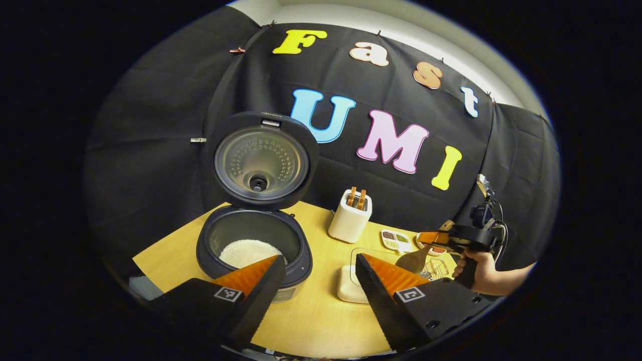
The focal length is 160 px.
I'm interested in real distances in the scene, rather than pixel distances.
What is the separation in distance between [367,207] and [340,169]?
31.4cm

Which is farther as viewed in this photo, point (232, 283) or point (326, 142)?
point (326, 142)

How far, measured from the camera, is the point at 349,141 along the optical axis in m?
0.784

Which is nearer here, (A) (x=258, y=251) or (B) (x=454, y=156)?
(A) (x=258, y=251)

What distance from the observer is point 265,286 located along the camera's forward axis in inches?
3.35

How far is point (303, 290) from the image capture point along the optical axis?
32.8 centimetres

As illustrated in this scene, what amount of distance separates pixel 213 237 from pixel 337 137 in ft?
2.381

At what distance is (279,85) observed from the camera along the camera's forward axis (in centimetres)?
71.9

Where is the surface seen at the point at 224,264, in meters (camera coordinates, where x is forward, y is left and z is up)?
(0.196, 0.157, -0.152)

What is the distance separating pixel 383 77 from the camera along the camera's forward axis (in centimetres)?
64.6

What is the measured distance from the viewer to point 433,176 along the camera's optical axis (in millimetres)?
777

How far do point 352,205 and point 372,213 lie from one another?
346 mm

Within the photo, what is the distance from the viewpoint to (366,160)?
2.635 feet

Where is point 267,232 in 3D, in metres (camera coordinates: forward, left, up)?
(0.388, 0.139, -0.146)

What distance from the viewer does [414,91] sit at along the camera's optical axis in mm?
643

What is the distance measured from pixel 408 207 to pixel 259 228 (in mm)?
828

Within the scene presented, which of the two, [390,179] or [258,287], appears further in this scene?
[390,179]

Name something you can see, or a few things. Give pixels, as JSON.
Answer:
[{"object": "table", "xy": [321, 321]}]
